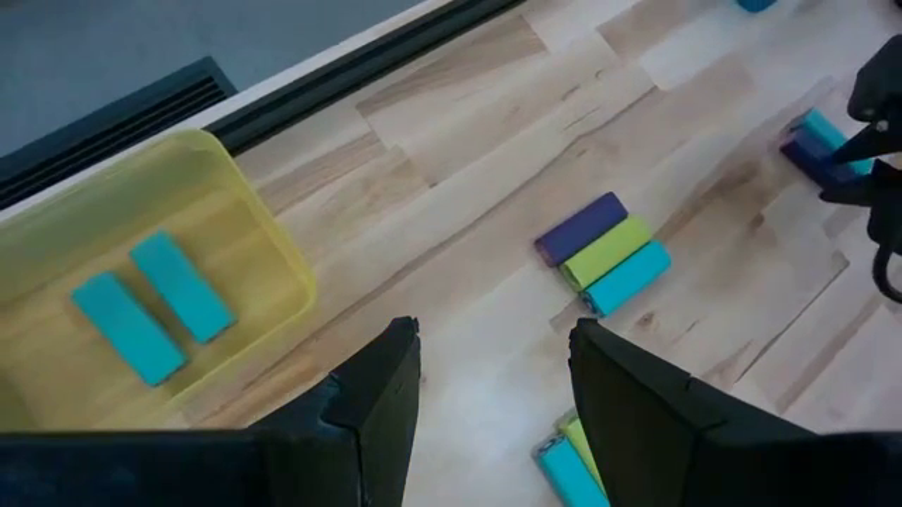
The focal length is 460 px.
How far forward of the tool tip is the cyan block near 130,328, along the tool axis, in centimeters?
14.6 cm.
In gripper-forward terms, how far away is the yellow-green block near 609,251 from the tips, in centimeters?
23.2 cm.
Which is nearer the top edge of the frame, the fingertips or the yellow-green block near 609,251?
The yellow-green block near 609,251.
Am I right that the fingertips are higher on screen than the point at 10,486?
Yes.
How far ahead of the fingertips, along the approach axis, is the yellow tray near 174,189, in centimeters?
19.3 cm.
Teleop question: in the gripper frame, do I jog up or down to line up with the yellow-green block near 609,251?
Down.
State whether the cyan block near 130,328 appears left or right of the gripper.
Left.
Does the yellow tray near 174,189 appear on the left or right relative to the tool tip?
Left.
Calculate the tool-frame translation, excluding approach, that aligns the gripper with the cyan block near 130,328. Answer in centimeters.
20.8 cm to the left, 7.9 cm down.
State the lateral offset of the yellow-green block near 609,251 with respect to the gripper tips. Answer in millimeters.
107 mm to the right.
